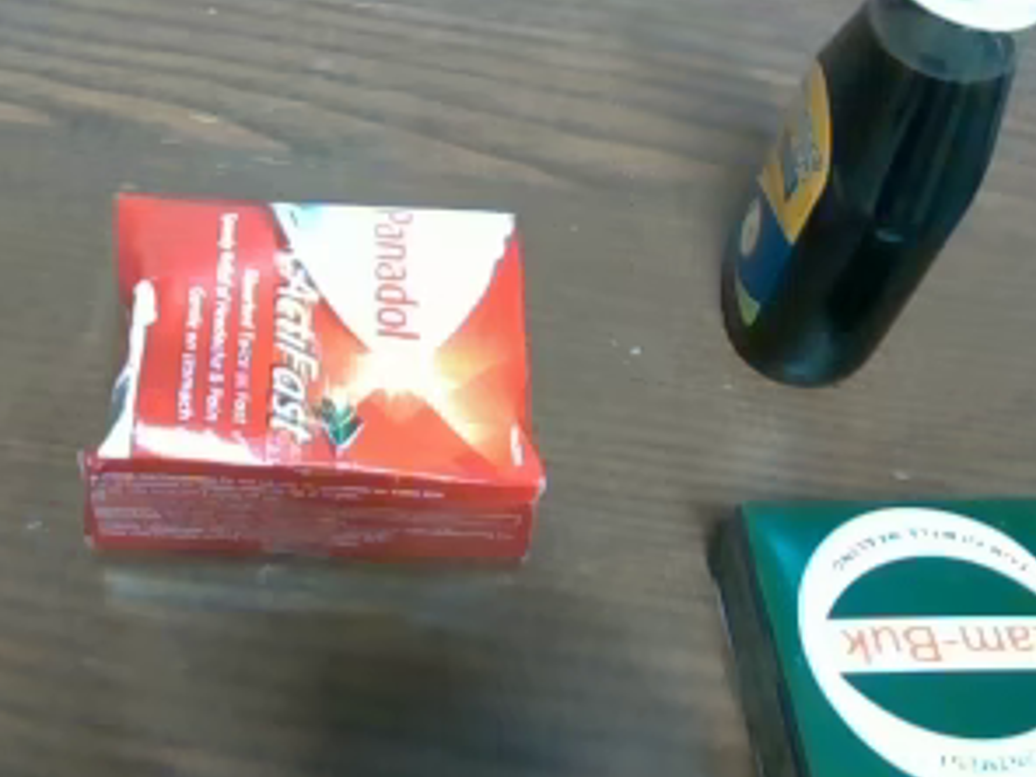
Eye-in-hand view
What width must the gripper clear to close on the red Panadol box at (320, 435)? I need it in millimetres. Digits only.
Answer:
76
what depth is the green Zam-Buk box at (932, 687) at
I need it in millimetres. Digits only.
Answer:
197
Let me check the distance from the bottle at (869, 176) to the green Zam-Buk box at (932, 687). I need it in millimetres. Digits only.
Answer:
98
